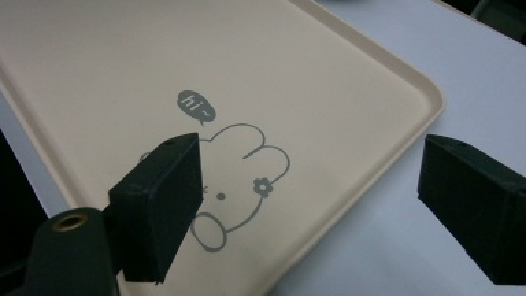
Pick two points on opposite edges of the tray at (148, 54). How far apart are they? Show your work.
Real span ≈ 24.8 cm
Edge pixels: (26, 131), (422, 131)
Span in pixels = 422 − 26 = 396 px
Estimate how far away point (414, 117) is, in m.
0.24
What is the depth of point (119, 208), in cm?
6.5
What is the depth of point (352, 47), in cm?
29.1
